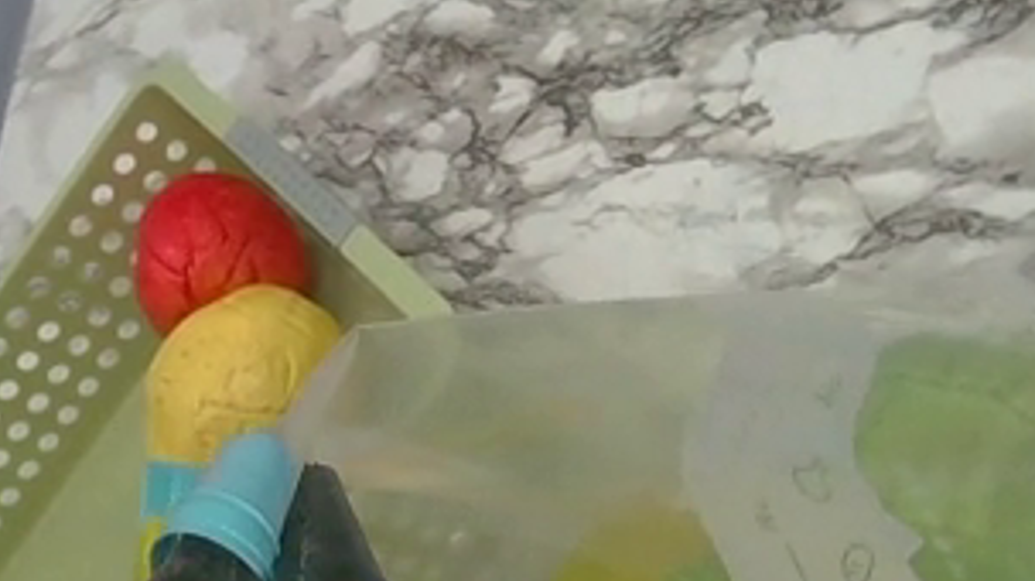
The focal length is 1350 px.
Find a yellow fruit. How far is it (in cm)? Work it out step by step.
Position in the image: (230, 370)
Edges: (151, 450), (303, 298)
Size in the image = sqrt((303 - 151)**2 + (450 - 298)**2) = 215 px
Physical size ~ 7.3 cm
Depth = focal length * physical size / size in the image = 1350 * 7.3 / 215 = 45.8 cm
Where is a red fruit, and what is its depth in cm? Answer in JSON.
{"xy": [213, 234], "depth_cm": 48.4}
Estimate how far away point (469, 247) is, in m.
0.484
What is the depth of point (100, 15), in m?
0.700
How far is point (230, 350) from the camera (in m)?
0.444
